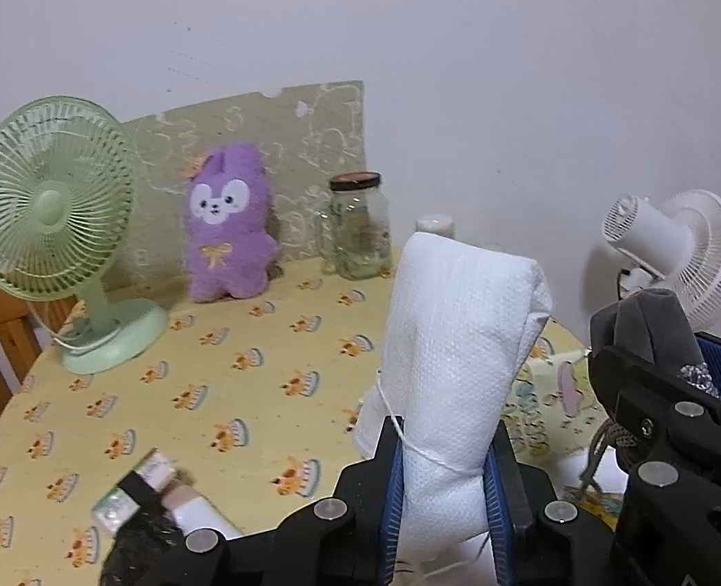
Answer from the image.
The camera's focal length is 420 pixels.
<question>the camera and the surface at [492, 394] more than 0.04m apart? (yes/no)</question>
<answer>Yes.</answer>
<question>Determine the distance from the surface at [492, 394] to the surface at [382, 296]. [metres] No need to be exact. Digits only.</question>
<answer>0.46</answer>
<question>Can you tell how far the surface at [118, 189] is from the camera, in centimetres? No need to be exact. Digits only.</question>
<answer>41</answer>
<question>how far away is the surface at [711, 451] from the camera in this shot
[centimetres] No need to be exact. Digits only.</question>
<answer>5</answer>
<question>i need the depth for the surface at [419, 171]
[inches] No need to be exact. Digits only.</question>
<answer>27</answer>
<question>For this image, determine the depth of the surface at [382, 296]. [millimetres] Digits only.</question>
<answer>552</answer>
